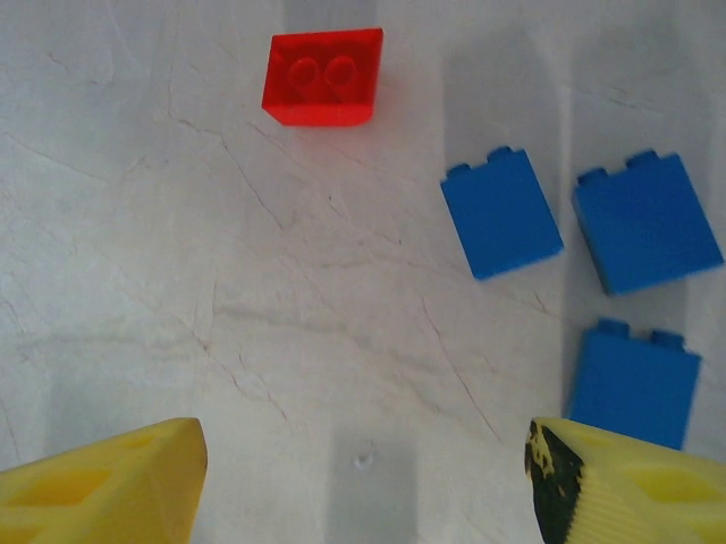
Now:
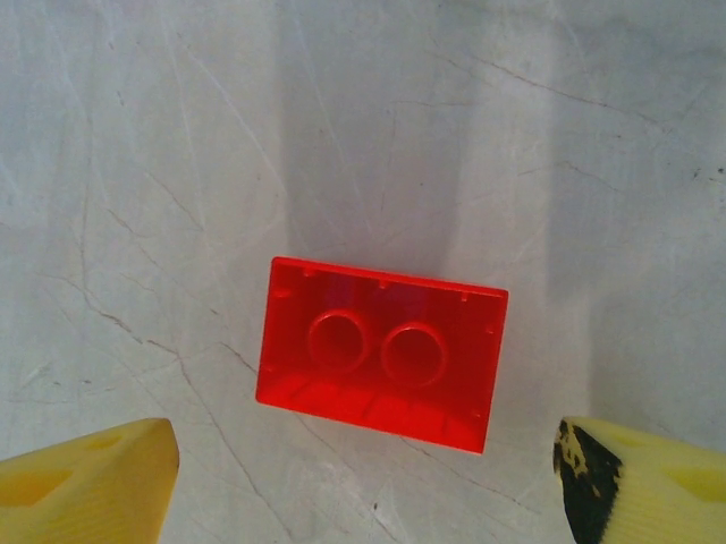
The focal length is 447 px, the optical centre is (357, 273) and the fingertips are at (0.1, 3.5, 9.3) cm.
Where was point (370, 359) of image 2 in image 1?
[319, 79]
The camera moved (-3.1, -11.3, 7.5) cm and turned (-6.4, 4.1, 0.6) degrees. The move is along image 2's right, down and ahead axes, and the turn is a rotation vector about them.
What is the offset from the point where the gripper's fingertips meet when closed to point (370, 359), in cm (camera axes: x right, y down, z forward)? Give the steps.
Same point in image 1: (319, 79)
Lens distortion: small
With the camera's turn undone = (319, 79) rotated by (6.4, -4.1, -0.6) degrees = (281, 15)
Shift in y = 15 - 359 = -344 px
Pixels from centre = 15 - 273 = -258 px
Depth = (focal length * move down - pixels from centre * move ahead) / shift = (447 * (-11.3) - (-258) * 7.5) / (-344) = (-5051.1 - (-1935)) / (-344) = -3116.1 / (-344) = 9.1 cm
Right of the camera = (x - centre x) * depth / focal length = (370 - 357) * 9.1 / 447 = 0.3 cm
Down from the camera = (y - centre y) * depth / focal length = (359 - 273) * 9.1 / 447 = 1.8 cm
Offset = (right, down, depth) - fingertips = (0.3, 1.8, 9.1) - (0.1, 3.5, 9.3) = (0.2, -1.7, -0.2) cm
Between the fingers? maybe
